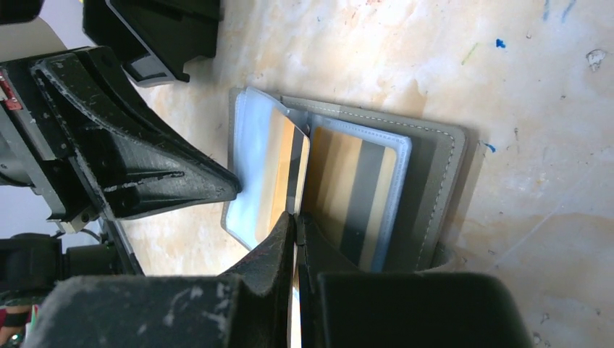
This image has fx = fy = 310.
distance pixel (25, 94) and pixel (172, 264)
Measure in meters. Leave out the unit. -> 0.218
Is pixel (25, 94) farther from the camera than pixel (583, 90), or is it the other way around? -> pixel (25, 94)
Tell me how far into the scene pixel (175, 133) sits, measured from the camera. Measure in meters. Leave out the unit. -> 0.200
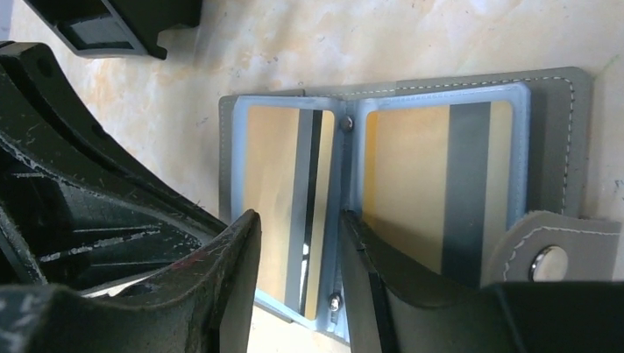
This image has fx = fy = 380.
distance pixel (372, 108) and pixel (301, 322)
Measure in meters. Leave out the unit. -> 0.094
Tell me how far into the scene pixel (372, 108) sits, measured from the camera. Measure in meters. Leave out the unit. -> 0.139
